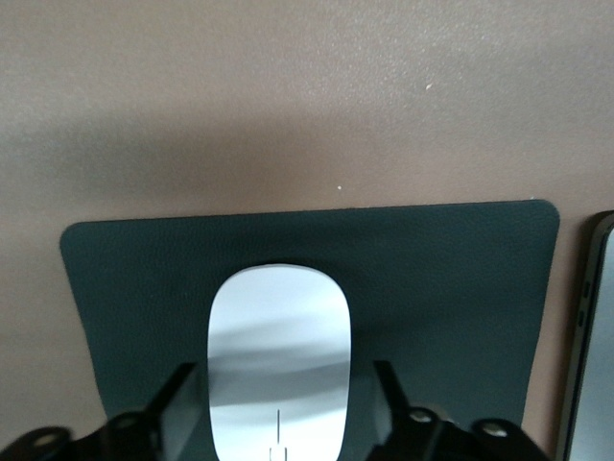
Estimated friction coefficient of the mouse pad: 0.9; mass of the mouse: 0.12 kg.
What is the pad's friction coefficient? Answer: The mouse pad's estimated friction coefficient is 0.9.
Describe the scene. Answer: A white computer mouse rests on a dark green mouse pad on a beige-brown surface. Part of a dark-edged device with a pale grey face shows at the right edge, and two black gripper fingers reach in from the bottom.
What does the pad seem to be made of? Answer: It seems to be made of leather or a leather-like material.
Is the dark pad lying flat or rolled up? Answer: It is lying flat.
i need the depth for the white mouse at x=278, y=355
(in millimeters) Answer in a sentence. Answer: The range from the camera to the white mouse at x=278, y=355 is 150mm.
